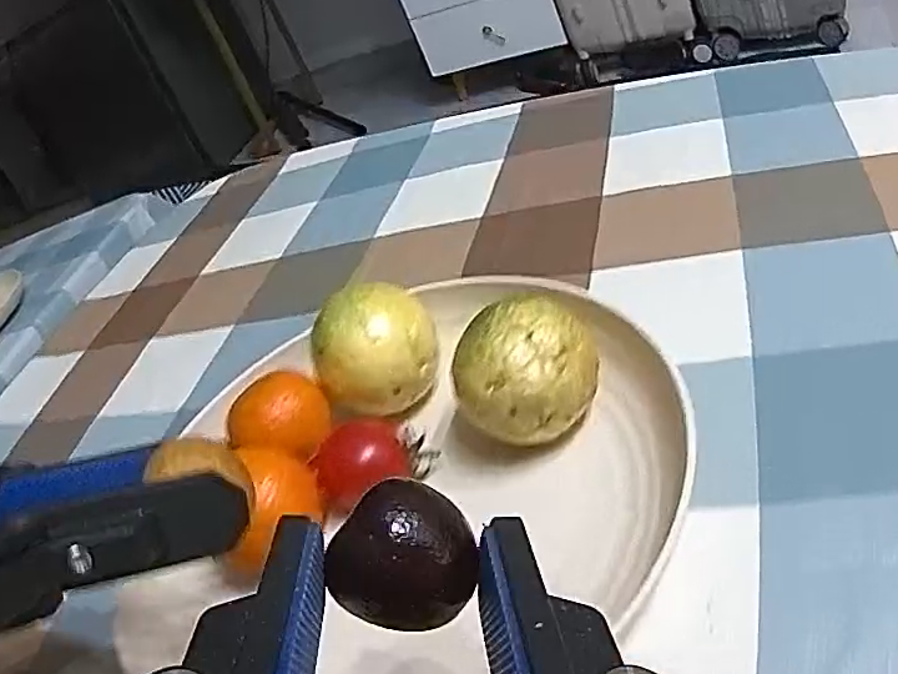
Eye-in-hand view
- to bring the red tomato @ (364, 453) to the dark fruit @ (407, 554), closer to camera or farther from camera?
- Closer
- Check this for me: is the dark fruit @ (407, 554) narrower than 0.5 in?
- No
